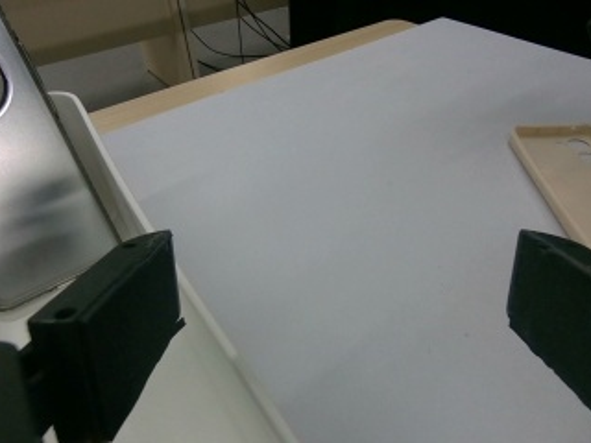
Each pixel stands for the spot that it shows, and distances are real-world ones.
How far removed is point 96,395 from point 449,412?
0.596ft

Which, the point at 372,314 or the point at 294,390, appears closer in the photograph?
the point at 294,390

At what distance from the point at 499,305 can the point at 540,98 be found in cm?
29.2

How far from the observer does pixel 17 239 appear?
237mm

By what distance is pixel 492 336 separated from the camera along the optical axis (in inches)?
8.82

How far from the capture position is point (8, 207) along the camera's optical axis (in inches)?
9.21

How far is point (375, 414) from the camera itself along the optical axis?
0.642 ft

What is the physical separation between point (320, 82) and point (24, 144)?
32.0 centimetres

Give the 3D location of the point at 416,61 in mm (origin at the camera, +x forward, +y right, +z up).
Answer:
(501, 154, 202)

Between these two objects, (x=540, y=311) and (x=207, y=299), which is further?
(x=207, y=299)

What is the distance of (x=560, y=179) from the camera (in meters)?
0.321

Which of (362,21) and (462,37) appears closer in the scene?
(462,37)

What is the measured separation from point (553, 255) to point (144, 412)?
0.649 ft

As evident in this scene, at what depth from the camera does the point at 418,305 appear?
0.242 metres

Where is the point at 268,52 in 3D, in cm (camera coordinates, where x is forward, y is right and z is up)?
(209.5, -13.7, 88.2)

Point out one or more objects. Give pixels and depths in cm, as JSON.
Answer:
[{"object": "silver case", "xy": [4, 185], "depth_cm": 23.2}]

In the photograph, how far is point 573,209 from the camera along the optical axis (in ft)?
0.966

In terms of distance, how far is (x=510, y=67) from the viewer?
0.475m
